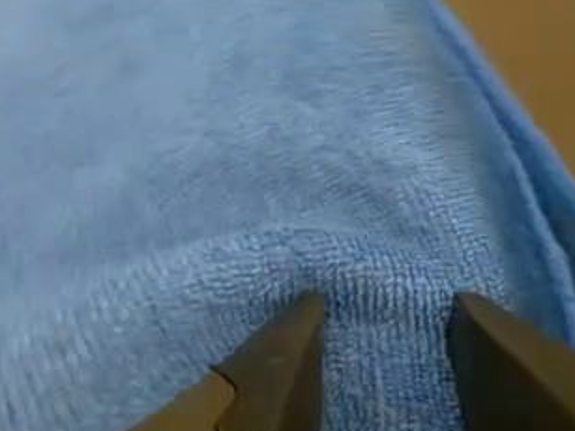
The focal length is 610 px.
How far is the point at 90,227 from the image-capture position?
0.122 m

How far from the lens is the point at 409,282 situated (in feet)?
0.358

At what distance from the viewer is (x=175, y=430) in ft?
0.200

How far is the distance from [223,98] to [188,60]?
0.013 meters

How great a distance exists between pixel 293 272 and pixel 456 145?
1.65 inches

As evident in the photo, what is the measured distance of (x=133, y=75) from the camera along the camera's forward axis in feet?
0.433

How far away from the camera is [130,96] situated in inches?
5.14

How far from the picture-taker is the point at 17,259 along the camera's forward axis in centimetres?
12.2

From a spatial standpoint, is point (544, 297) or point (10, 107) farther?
point (10, 107)

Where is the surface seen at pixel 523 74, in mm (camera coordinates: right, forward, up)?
(51, 127, 30)

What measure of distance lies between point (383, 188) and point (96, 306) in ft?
0.193

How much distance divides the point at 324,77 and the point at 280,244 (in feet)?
0.127

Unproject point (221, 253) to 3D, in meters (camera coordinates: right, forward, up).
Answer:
(-0.012, 0.115, -0.007)

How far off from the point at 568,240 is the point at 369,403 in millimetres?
48

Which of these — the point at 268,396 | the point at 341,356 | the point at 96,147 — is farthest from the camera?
the point at 96,147

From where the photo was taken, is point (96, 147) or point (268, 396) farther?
point (96, 147)

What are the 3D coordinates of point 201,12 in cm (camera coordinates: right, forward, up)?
(-1.9, 13.6, 4.5)

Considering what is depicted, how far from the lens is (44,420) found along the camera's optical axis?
0.110 meters

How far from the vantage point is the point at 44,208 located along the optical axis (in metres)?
0.125

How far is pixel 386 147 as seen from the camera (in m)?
0.121

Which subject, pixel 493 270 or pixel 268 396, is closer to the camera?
pixel 268 396

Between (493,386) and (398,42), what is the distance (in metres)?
0.078

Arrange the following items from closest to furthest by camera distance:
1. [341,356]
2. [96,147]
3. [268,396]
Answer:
[268,396], [341,356], [96,147]
